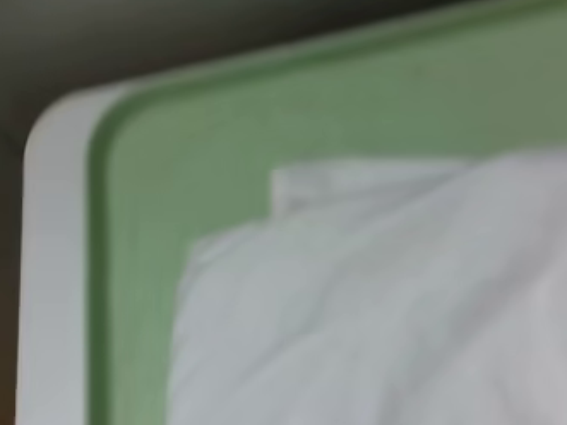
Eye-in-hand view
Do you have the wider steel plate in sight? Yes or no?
no
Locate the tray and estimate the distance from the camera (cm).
(132, 357), 44.0 centimeters
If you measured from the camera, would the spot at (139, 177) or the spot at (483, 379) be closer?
the spot at (483, 379)
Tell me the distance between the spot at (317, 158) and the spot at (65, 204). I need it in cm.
11.6 centimeters
